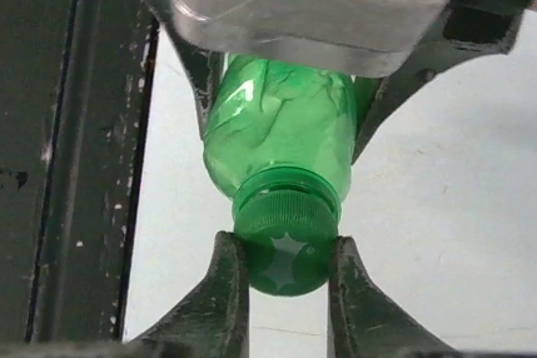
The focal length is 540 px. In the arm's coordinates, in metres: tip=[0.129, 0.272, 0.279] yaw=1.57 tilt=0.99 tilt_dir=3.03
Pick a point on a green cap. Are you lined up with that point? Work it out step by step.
Green cap: at (284, 217)
Where the gripper would land if lowered straight down: (292, 245)
Offset right in the image ≈ -0.004 m
Offset up in the image ≈ 0.008 m
Image right, in the arm's axes = (cos(yaw), sin(yaw)) = (cos(1.57), sin(1.57)) = (0.001, 1.000)
Image up, in the arm's axes = (-sin(yaw), cos(yaw)) = (-1.000, 0.001)
Move = offset right × image right + offset up × image up = -0.004 × (0.001, 1.000) + 0.008 × (-1.000, 0.001) = (-0.008, -0.004) m
Target = tip + move = (0.129, 0.272) + (-0.008, -0.004) = (0.121, 0.268) m
Distance to move = √((-0.008)² + (-0.004)²) = 0.009 m
Lined up (within 0.02 m)? 0.009 < 0.02, so yes
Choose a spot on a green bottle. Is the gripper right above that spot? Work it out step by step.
Green bottle: at (281, 129)
Where the gripper would land if lowered straight down: (292, 245)
Offset right in the image ≈ 0.000 m
Offset up in the image ≈ 0.037 m
Image right, in the arm's axes = (cos(yaw), sin(yaw)) = (cos(1.57), sin(1.57)) = (0.001, 1.000)
Image up, in the arm's axes = (-sin(yaw), cos(yaw)) = (-1.000, 0.001)
Move = offset right × image right + offset up × image up = 0.000 × (0.001, 1.000) + 0.037 × (-1.000, 0.001) = (-0.037, 0.000) m
Target = tip + move = (0.129, 0.272) + (-0.037, 0.000) = (0.092, 0.272) m
Distance to move = √((-0.037)² + 0.000²) = 0.037 m
Lined up (within 0.02 m)? 0.037 ≥ 0.02, so no
